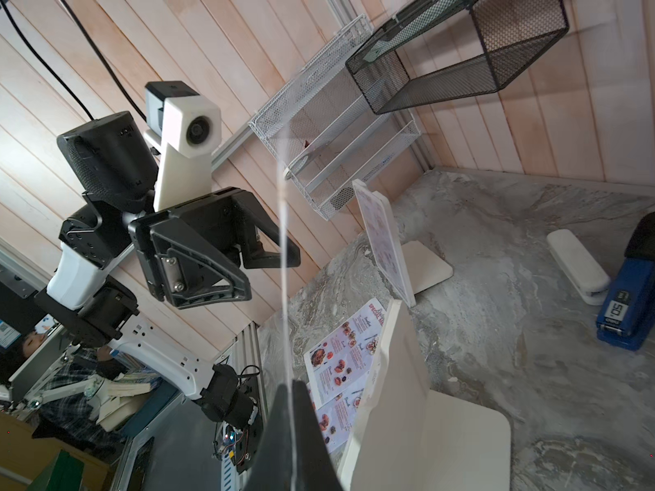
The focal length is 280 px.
The spot at pixel (275, 350) has a depth from the camera of 726 millimetres.
Of the spot at pixel (213, 465) and the spot at pixel (602, 334), the one nearer the lens is the spot at pixel (602, 334).
The spot at pixel (416, 114) appears at a camera distance of 799 millimetres.
The spot at pixel (187, 278) is at a depth of 197 millimetres.
